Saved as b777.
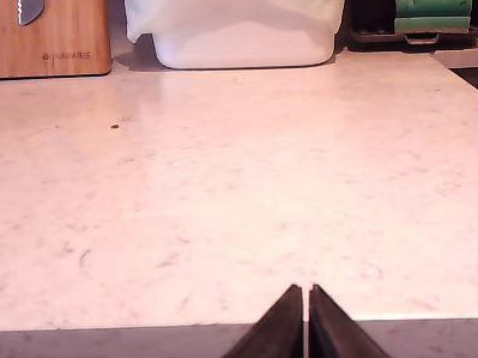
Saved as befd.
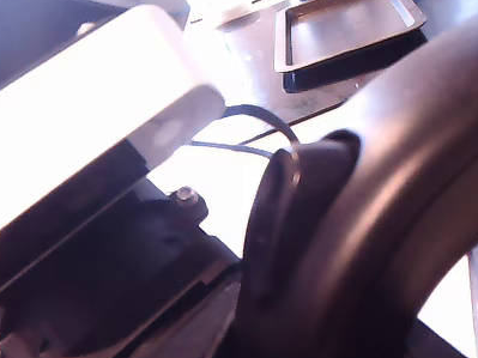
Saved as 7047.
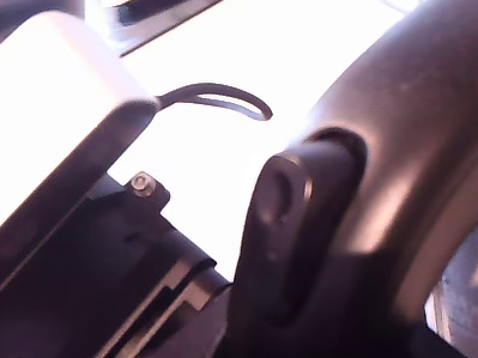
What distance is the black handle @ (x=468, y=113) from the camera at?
Around 2.9 inches
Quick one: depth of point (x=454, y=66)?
Around 3.0 inches
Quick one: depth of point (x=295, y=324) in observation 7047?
Around 3.2 inches
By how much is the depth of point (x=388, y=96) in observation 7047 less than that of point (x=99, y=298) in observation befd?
2.9 inches
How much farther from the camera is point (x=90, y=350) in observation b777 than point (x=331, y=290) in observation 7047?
4.2 inches
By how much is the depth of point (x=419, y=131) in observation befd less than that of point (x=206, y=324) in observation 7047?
1.2 inches
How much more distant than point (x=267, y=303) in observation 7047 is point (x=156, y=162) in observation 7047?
Around 18.6 inches
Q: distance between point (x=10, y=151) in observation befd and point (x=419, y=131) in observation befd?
Around 3.1 inches
